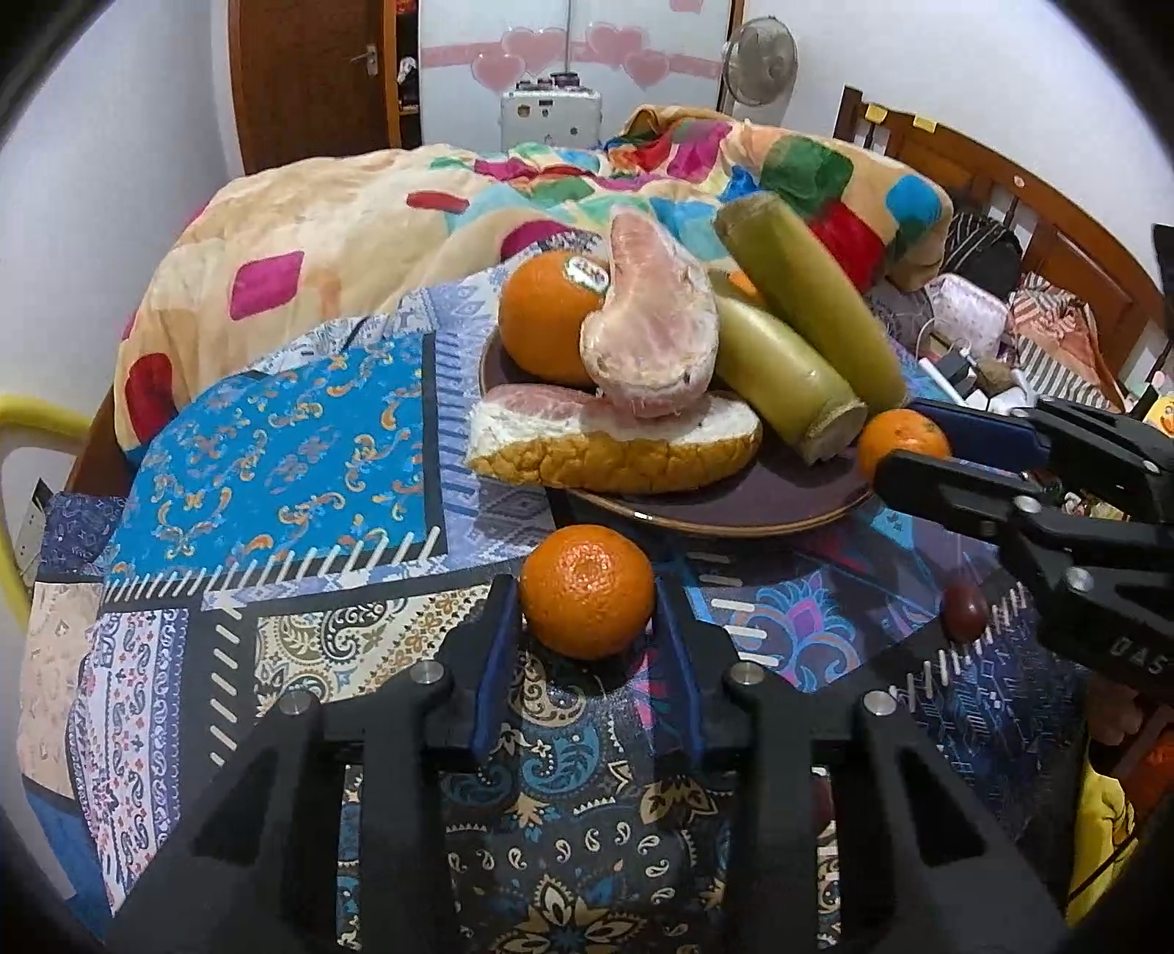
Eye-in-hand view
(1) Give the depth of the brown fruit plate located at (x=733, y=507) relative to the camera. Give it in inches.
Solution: Close to 6 inches.
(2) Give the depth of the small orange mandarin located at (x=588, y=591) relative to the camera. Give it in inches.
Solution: Close to 4 inches.
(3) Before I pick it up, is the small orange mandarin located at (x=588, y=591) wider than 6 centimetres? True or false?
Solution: False
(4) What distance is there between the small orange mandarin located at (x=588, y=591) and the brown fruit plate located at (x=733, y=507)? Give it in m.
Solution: Looks like 0.07 metres.
